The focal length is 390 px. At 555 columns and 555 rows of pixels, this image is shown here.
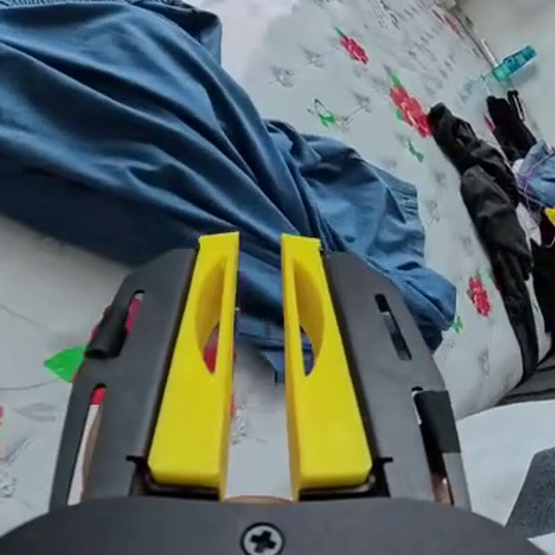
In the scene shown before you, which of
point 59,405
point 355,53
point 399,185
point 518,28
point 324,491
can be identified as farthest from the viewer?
point 518,28

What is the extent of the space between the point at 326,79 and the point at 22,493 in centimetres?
58.6

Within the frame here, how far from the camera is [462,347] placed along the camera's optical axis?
516 mm

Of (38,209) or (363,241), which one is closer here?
(38,209)

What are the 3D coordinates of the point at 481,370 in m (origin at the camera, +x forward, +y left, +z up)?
(0.533, -0.306, -0.144)

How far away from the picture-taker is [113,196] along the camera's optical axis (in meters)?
0.241

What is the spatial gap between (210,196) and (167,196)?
0.104ft

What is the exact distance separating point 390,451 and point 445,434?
1.3cm

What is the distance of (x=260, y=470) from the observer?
0.932 feet

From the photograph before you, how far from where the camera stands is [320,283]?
0.101 meters

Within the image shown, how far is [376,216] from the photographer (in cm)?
42.9

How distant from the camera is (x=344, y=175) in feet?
1.421

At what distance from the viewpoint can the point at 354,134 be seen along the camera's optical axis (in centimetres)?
51.7

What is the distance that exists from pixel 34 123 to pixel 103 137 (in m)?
0.049

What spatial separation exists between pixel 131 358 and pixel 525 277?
31.43 inches

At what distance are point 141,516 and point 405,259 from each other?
1.491 feet

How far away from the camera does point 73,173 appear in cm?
22.2

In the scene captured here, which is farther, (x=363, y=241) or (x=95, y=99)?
(x=363, y=241)

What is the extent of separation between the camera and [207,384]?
7.7 centimetres

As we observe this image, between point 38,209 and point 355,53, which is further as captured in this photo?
point 355,53

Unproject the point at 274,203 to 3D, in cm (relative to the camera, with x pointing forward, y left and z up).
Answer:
(31.7, 0.2, 6.1)

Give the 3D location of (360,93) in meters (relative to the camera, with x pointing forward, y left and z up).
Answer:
(0.577, -0.137, 0.295)

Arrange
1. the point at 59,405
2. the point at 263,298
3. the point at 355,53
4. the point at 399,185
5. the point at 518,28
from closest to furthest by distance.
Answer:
the point at 59,405 < the point at 263,298 < the point at 399,185 < the point at 355,53 < the point at 518,28
